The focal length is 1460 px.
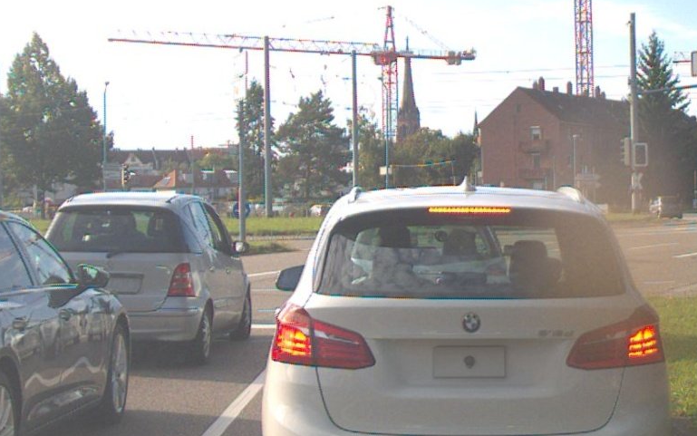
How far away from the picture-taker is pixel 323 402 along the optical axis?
19.4 ft

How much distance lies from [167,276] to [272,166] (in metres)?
57.6

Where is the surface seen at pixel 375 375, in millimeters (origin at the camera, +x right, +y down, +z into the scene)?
(109, 594, 5814)

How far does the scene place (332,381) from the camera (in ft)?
19.2

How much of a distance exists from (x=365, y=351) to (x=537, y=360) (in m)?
0.70

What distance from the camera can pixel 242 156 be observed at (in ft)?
127

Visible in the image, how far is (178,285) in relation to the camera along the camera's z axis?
13.4 m

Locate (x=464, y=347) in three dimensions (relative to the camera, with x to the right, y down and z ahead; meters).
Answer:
(0.47, 0.50, 5.89)

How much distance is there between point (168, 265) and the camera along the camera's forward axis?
13412 millimetres

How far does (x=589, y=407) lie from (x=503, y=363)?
378mm

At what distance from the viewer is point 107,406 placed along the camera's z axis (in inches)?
392

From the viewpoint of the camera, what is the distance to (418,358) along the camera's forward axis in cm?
585

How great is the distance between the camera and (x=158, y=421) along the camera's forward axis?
412 inches

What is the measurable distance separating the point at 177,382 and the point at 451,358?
7191 mm

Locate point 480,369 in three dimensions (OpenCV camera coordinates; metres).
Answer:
(0.53, 0.58, 5.84)

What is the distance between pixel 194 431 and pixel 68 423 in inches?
35.7

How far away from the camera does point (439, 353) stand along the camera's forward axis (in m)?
5.86
